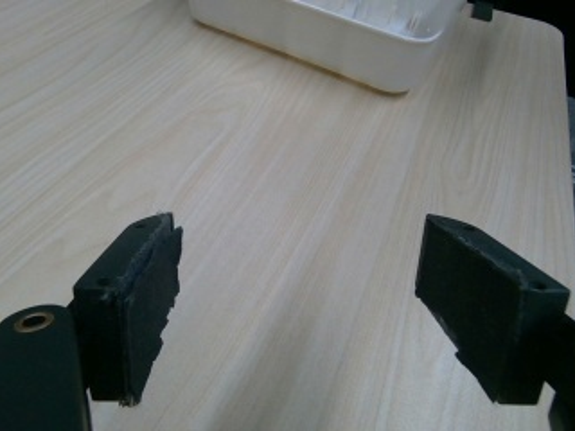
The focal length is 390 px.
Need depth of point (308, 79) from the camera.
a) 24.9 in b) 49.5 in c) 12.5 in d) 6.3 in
c)
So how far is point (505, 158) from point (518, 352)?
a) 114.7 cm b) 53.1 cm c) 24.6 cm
c)
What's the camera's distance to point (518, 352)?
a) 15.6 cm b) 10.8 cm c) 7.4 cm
c)
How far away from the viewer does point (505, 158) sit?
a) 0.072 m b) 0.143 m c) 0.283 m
c)
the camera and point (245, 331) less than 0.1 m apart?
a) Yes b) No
b)
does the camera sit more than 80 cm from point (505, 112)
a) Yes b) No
b)
